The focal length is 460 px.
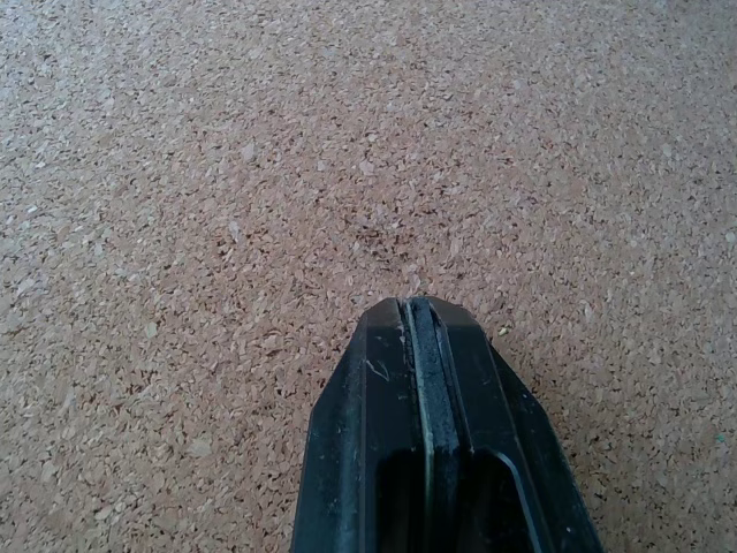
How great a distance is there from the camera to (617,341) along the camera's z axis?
0.108 m

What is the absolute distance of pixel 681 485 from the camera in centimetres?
9.6

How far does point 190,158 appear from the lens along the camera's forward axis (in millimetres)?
125

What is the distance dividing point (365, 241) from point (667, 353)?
0.255 feet

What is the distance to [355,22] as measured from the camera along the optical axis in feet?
0.488

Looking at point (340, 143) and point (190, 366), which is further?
point (340, 143)

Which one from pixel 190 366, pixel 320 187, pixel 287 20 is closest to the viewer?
pixel 190 366

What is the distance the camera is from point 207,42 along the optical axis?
0.468ft

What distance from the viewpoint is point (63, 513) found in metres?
0.090

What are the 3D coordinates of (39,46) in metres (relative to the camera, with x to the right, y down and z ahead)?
(-0.102, -0.073, 0.140)

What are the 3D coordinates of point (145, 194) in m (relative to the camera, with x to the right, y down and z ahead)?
(-0.059, -0.022, 0.120)

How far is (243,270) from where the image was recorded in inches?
4.40

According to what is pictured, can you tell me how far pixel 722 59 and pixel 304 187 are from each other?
0.146 metres

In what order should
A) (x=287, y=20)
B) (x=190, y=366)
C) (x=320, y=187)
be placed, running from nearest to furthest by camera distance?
1. (x=190, y=366)
2. (x=320, y=187)
3. (x=287, y=20)

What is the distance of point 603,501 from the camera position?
9.4 centimetres

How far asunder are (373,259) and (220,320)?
1.56 inches

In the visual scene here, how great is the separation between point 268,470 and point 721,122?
0.533 ft

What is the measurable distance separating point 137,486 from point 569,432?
0.303 feet

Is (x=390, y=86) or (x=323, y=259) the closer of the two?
(x=323, y=259)

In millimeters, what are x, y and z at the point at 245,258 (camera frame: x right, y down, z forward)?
(-30, -5, 113)

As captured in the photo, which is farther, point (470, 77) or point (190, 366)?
point (470, 77)

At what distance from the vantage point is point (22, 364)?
101mm

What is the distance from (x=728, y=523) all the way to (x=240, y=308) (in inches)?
4.53
